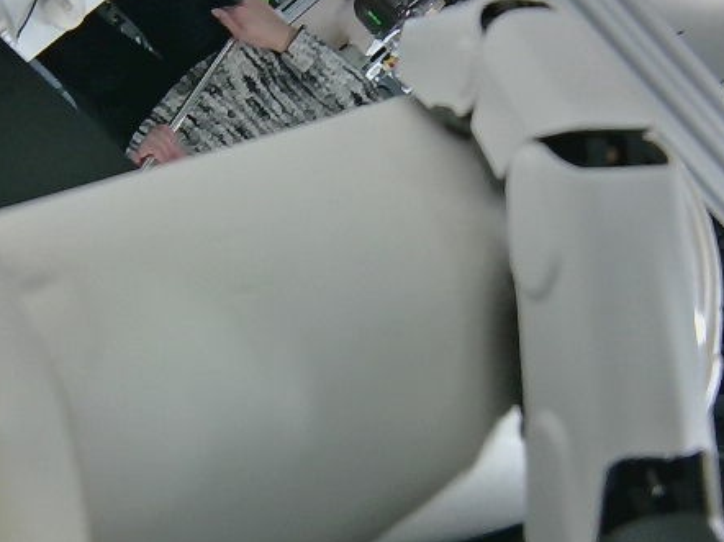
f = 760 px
farther object (point (15,87) | point (521,523)) ... point (15,87)
farther object (point (63,231) | point (90,149)) ... point (90,149)
farther object (point (120,539) | point (348,176)) ... point (348,176)
viewer distance to point (482,248) ... 11.7cm
